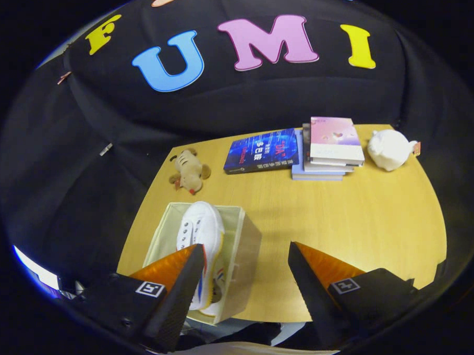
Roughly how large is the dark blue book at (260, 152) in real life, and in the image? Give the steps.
True size ≈ 26.4 cm
Edge pixels: (226, 158), (297, 147)
Apparent size = sqrt((297 - 226)^2 + (158 - 147)^2) = 72 px
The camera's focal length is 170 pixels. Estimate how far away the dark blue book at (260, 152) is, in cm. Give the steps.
Distance from the camera = focal length * true size / apparent size = 170 * 26.4 / 72 = 62.3 cm
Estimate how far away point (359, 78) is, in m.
0.51
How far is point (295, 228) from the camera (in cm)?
43.1
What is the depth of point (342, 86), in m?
0.57
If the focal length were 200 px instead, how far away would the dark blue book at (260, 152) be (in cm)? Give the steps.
Distance from the camera = focal length * true size / apparent size = 200 * 26.4 / 72 = 73.3 cm
